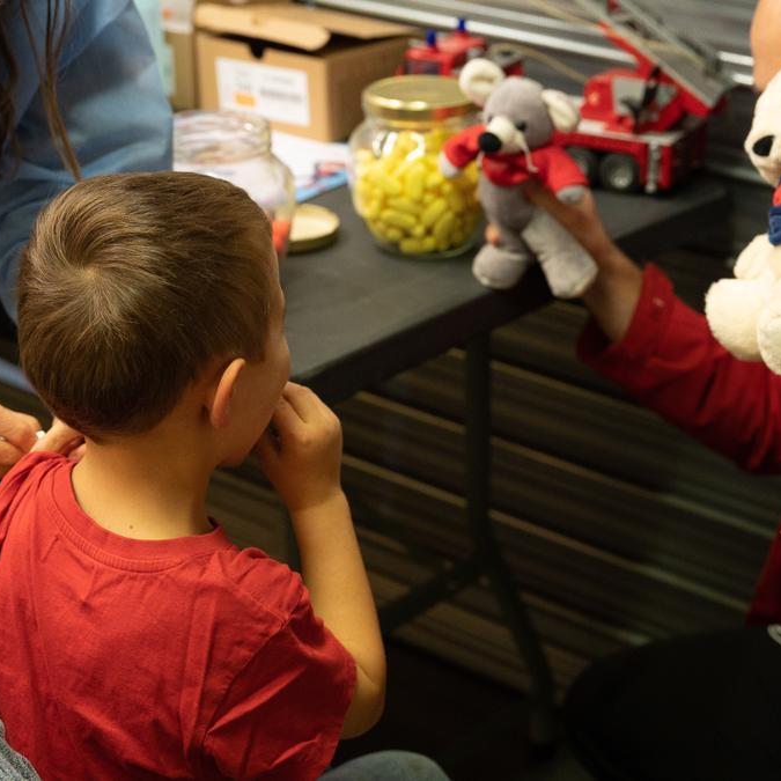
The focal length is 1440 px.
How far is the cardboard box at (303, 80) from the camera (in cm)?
200.4
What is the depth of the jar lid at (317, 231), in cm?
164.7
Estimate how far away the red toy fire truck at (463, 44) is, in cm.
184.4
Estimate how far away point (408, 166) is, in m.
1.570
